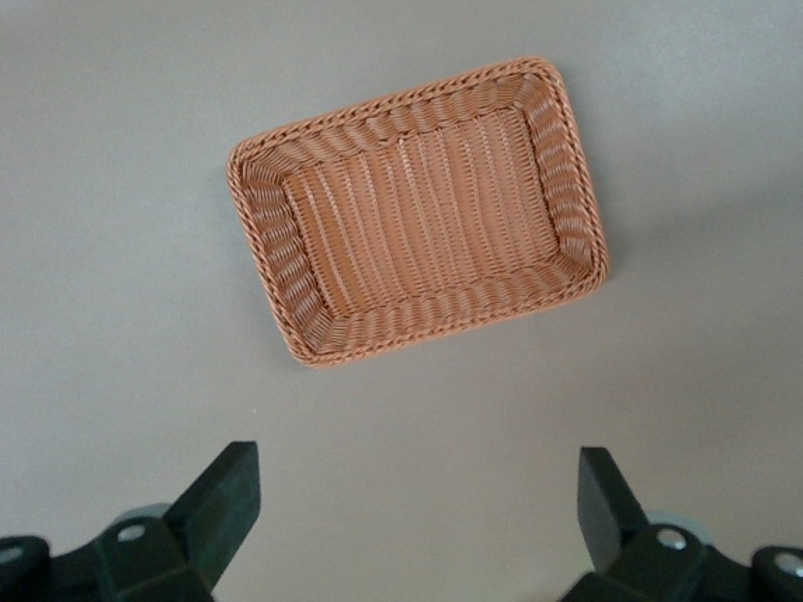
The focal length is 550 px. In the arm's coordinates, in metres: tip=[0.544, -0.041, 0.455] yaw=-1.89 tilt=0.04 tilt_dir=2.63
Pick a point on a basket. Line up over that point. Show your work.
Basket: at (586, 197)
Spot straight below the gripper: (448, 274)
Offset right in the picture ≈ 0.140 m
Offset up in the picture ≈ 0.082 m
Picture right, in the arm's axes = (cos(yaw), sin(yaw)) = (cos(-1.89), sin(-1.89)) = (-0.314, -0.949)
Picture up, in the arm's axes = (-sin(yaw), cos(yaw)) = (0.949, -0.314)
Move = offset right * picture right + offset up * picture up = 0.140 * (-0.314, -0.949) + 0.082 * (0.949, -0.314) = (0.034, -0.159) m
Target = tip + move = (0.544, -0.041) + (0.034, -0.159) = (0.578, -0.200) m
Distance to move = sqrt(0.034^2 + (-0.159)^2) = 0.163 m
Lined up already (within 0.02 m)? 0.163 >= 0.02, so no
